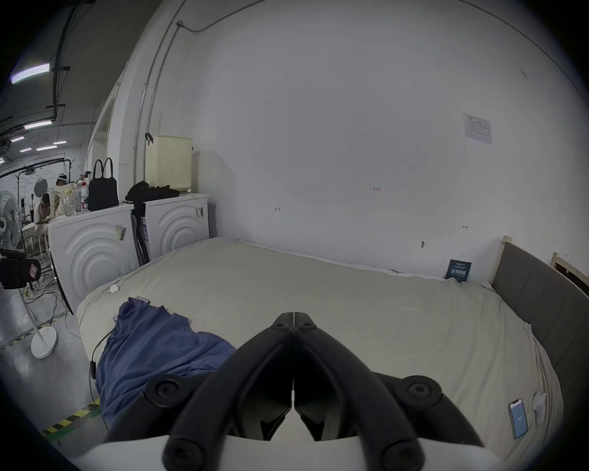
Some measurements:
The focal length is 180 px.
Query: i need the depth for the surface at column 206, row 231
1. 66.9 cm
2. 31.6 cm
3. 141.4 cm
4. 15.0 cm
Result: 3
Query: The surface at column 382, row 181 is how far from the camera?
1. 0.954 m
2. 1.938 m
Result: 1
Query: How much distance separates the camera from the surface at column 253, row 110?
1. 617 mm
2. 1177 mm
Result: 2
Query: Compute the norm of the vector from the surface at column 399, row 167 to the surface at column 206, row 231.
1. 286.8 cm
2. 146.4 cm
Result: 2
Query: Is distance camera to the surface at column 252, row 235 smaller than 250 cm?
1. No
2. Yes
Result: 2
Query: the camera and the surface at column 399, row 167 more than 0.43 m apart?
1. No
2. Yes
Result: 2
